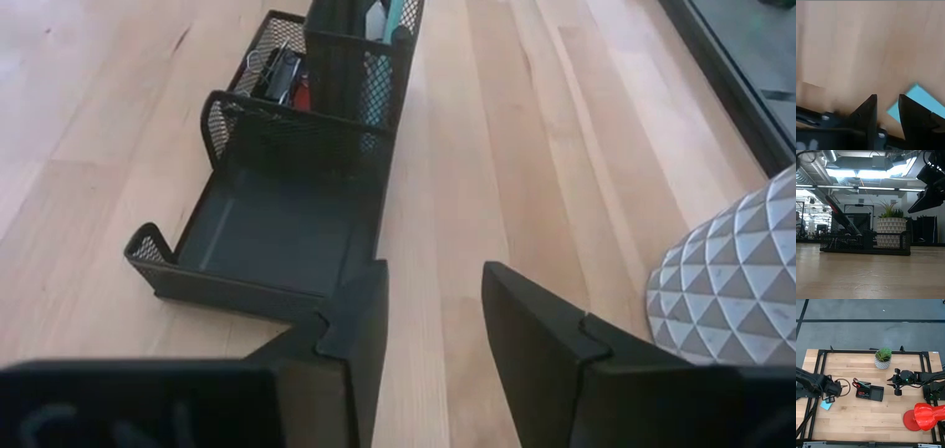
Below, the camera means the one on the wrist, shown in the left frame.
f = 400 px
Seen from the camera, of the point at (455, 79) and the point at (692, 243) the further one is the point at (455, 79).
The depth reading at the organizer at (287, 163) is 254 mm.
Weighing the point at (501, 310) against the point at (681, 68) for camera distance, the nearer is the point at (501, 310).
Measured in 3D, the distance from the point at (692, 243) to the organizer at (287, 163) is 244 mm.
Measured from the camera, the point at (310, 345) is 62 mm away.
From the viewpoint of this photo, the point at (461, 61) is 345 mm away.
